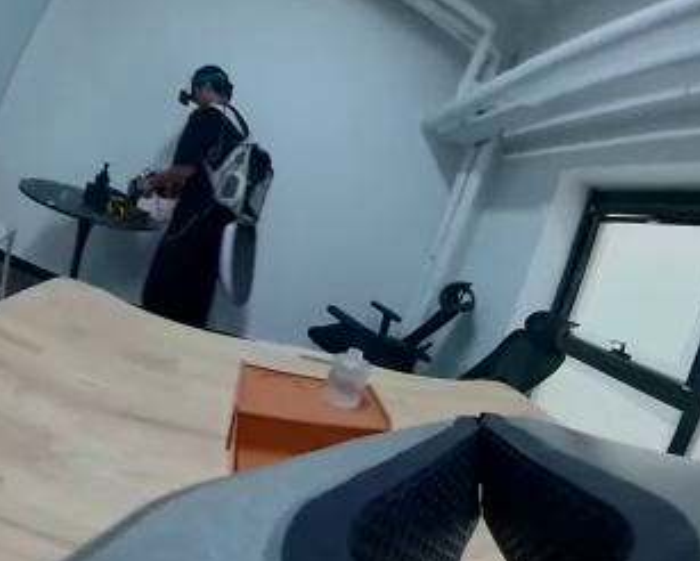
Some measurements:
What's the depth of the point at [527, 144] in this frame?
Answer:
1.90 metres.
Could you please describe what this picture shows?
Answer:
The picture shows a room in which a gripper is positioned near a wooden table holding an orange box and a small translucent bottle, while a person wearing a headset and a backpack stands at a dark round table in the background near office chairs and a window.
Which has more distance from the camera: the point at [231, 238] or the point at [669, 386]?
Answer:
The point at [231, 238].
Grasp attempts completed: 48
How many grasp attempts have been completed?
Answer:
A total of 48 grasp attempts have been completed.
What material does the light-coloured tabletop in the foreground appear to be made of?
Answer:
The tabletop appears to be made of wood.
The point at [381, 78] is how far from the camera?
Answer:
2.25 metres.
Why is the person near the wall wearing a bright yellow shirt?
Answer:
The person's shirt is not bright yellow; it is dark, appearing black.
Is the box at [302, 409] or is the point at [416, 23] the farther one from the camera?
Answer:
The point at [416, 23].
